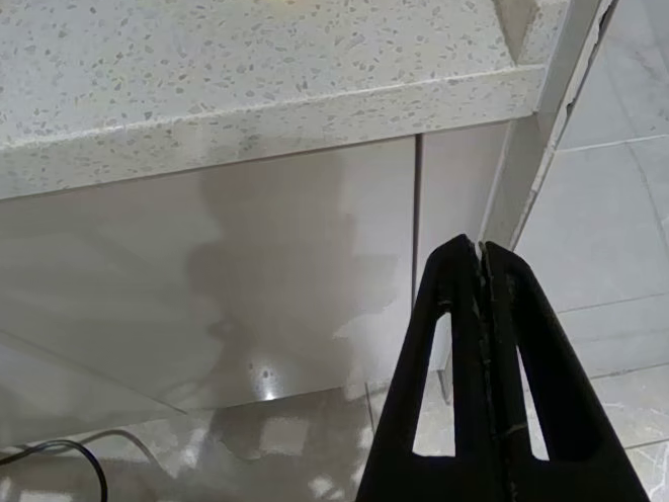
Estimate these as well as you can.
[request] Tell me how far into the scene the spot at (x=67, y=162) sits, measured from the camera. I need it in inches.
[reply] 12.4 in
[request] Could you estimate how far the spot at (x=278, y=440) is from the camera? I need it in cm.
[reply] 117.7 cm
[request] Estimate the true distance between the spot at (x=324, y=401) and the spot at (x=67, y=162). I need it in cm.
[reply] 94.1 cm
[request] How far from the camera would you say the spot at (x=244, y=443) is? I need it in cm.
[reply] 118.0 cm
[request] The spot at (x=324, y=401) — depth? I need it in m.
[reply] 1.195 m
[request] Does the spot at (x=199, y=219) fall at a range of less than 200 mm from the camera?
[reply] No
